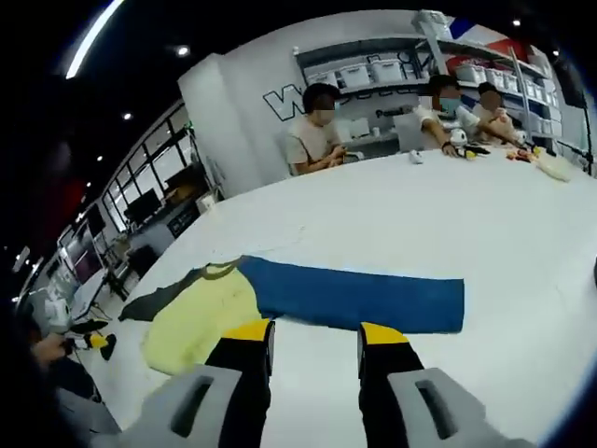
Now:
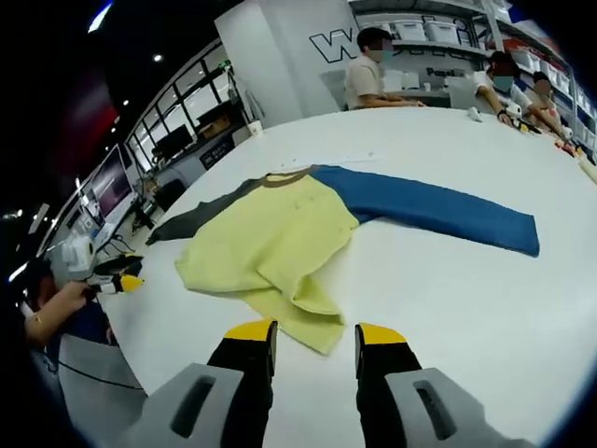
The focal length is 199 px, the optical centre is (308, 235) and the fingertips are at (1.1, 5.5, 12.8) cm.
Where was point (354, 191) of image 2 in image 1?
[267, 287]
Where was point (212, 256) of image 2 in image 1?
[166, 342]
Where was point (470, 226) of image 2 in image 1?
[382, 313]
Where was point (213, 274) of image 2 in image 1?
[164, 359]
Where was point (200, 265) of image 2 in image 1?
[157, 349]
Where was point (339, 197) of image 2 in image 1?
[254, 294]
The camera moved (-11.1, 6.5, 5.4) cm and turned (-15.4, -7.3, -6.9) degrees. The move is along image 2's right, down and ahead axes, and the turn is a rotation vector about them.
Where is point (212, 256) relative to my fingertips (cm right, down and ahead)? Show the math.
Same point in image 1: (166, 342)
Lens distortion: too large to triangulate
Depth ~ 30.6 cm
Right of the camera ~ -16.4 cm
Down from the camera ~ 3.6 cm
From the fingertips = (right, down, depth) - fingertips = (-16.4, 3.6, 30.6) - (1.1, 5.5, 12.8) = (-17.5, -1.9, 17.8) cm
If I closed now, would that point be between the fingertips? no
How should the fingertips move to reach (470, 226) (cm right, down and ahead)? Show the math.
Same point in image 1: (382, 313)
Lens distortion: too large to triangulate
Depth ~ 19.7 cm
Right of the camera ~ 21.3 cm
Down from the camera ~ -1.2 cm
From the fingertips = (right, down, depth) - fingertips = (21.3, -1.2, 19.7) - (1.1, 5.5, 12.8) = (20.2, -6.7, 6.9) cm
If I closed now, would that point be between the fingertips? no
